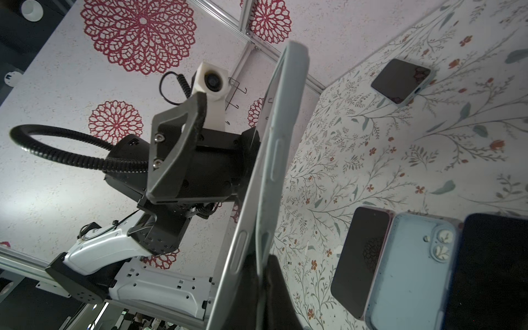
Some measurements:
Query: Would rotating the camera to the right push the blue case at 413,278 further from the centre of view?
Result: no
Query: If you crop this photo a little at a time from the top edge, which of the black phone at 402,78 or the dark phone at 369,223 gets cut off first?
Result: the black phone
